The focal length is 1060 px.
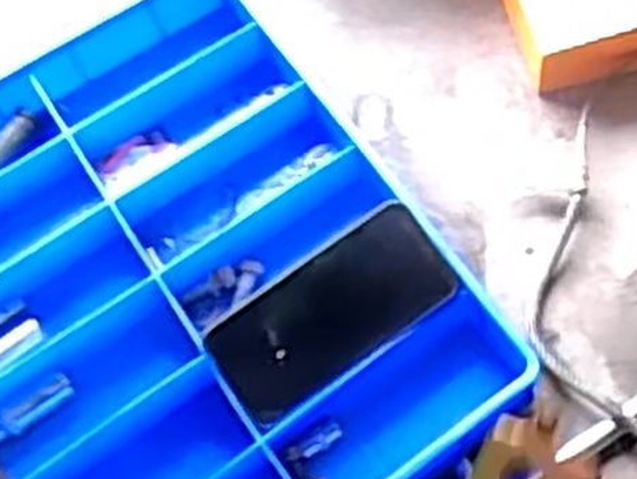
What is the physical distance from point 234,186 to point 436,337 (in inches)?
8.14

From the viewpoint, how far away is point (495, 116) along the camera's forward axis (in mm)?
853

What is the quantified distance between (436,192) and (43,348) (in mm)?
303

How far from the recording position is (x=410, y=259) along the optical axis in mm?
752

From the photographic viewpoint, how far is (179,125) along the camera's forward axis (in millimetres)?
870

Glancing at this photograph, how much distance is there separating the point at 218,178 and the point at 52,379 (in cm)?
18.1

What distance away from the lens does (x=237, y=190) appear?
0.83m

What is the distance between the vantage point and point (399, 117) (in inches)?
33.90

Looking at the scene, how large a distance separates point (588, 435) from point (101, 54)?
0.48 m

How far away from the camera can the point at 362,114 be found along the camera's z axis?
86.4 centimetres

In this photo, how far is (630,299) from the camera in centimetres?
77.1

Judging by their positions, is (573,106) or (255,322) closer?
(255,322)

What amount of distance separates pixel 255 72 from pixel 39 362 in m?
0.27

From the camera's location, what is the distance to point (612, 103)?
32.84 inches

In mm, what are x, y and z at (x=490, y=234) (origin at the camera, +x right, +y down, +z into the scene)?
(131, -3, 808)

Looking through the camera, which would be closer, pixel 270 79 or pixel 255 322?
pixel 255 322

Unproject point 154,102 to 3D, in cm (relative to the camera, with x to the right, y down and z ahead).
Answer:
(-12.7, -10.9, 85.4)

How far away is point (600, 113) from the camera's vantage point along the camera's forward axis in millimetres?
826

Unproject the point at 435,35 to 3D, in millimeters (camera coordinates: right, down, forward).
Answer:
(98, -172, 881)

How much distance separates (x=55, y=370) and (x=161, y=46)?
26.7 centimetres

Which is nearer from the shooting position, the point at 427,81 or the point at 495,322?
the point at 495,322
